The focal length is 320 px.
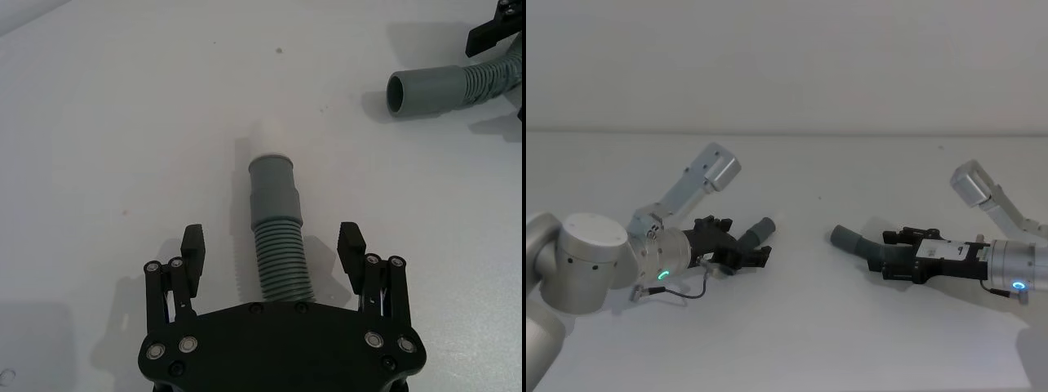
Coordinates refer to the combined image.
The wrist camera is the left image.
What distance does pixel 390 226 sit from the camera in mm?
163

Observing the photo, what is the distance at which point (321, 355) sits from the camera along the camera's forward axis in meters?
0.091

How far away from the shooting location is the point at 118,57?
0.185m

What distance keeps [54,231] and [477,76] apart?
23.4 cm

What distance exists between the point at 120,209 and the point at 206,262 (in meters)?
0.046

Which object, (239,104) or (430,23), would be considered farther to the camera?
(430,23)

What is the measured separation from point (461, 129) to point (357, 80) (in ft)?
0.240

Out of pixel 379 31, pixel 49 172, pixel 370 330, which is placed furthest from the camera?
pixel 379 31

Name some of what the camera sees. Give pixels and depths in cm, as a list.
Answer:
- white-tipped hose (274,197): 13.5 cm

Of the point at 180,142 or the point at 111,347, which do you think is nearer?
the point at 111,347

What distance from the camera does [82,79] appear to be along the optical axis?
0.174 m

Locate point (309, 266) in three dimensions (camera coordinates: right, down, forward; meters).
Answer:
(0.023, 0.032, 0.147)

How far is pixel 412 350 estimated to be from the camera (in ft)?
0.306

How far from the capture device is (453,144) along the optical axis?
0.196 metres

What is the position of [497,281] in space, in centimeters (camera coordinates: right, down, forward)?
(11.8, 4.2, 15.8)

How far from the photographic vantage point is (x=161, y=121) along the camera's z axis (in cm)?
16.9

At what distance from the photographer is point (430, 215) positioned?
170 millimetres

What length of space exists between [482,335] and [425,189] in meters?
0.076
